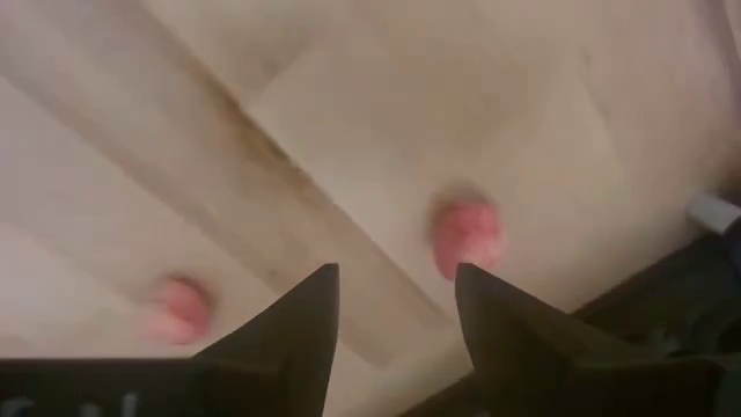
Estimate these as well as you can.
Align with the pink ball near (469, 242): left or right?
In this image, the pink ball near (469, 242) sits on the gripper's right.
How far back from the lens is the pink ball near (469, 242)? No need to be exact.
The depth of the pink ball near (469, 242) is 6 inches.
